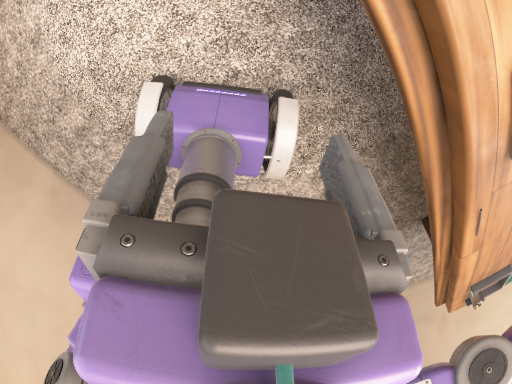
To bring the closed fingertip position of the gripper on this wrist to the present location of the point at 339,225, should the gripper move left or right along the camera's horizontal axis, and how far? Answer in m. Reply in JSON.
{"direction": "right", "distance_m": 0.021}

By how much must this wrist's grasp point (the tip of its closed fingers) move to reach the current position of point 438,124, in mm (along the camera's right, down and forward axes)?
(370, -104, 268)

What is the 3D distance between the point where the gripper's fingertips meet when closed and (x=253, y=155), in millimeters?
688

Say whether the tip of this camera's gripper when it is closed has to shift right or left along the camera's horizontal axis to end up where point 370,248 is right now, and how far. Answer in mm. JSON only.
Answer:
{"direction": "right", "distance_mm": 41}

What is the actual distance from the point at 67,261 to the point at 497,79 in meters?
1.806

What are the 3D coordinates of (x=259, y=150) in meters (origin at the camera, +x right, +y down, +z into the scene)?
(0.011, -0.132, 0.824)

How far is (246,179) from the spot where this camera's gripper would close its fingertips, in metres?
1.251

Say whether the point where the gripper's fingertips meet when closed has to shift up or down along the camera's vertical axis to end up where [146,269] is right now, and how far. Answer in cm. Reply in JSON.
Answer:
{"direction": "down", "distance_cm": 5.1}

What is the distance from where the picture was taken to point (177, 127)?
76.3 centimetres

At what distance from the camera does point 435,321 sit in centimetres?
216.2

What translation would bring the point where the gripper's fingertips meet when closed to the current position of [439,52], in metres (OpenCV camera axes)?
(0.286, -0.184, 0.137)

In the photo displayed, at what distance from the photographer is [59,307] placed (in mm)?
1001

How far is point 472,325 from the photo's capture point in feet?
6.051

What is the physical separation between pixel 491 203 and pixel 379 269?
0.699m

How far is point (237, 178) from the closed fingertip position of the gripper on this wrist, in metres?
1.248

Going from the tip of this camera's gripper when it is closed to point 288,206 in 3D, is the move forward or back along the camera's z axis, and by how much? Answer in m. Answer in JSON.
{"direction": "back", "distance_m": 0.099}

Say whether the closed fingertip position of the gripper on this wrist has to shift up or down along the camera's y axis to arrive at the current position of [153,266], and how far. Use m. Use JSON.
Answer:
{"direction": "down", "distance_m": 0.051}

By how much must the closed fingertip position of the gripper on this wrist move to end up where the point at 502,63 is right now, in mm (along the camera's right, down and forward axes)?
(395, -173, 89)

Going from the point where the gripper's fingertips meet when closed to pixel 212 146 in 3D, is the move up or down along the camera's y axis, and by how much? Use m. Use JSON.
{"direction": "up", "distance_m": 0.098}

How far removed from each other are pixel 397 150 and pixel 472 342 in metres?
1.235
